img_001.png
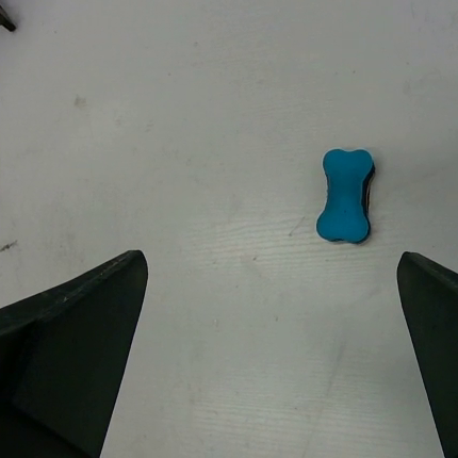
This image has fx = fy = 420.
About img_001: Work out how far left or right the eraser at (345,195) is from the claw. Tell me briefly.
Close to 59 millimetres right.
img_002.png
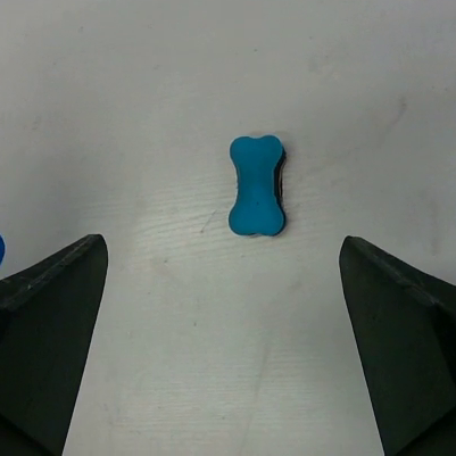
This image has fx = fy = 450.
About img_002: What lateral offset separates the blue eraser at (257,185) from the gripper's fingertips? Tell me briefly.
Just about 27 millimetres right.
